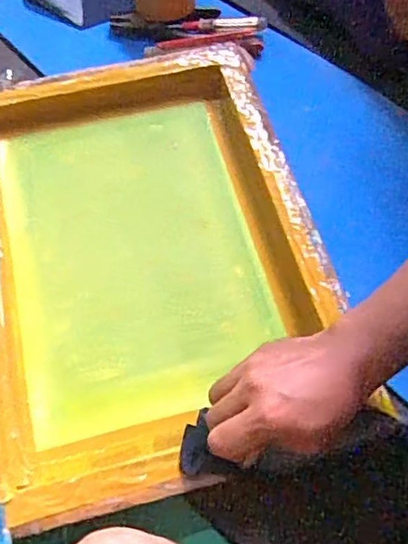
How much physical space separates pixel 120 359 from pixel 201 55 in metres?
0.365

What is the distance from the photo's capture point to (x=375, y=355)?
43.1 cm

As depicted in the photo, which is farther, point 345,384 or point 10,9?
point 10,9

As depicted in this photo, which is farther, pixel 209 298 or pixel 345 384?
pixel 209 298

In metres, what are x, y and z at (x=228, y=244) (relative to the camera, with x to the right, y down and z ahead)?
(0.025, -0.032, 0.581)

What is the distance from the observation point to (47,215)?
1.884 ft

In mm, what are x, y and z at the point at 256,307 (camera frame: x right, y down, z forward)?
(51, 32, 550)

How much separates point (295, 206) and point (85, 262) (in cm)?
22.4

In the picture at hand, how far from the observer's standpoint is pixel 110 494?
1.505 feet

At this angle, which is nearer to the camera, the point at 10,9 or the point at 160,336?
the point at 160,336

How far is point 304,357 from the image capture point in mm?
440

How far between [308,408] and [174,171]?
307mm

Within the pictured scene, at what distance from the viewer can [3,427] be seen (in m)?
0.483

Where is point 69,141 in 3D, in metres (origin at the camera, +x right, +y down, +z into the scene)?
(-0.158, -0.154, 0.610)

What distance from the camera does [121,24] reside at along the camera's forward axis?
66.5 cm

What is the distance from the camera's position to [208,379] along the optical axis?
52.4cm

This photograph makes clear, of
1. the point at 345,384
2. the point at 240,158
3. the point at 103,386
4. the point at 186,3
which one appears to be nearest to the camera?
the point at 345,384

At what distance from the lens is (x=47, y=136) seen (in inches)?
23.93

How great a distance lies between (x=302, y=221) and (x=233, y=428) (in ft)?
0.732

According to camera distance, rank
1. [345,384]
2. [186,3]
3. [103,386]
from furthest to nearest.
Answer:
[186,3]
[103,386]
[345,384]

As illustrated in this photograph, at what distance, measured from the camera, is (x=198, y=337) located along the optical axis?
0.539 m

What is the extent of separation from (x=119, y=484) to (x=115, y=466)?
15mm

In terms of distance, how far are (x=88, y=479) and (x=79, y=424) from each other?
2.11 inches
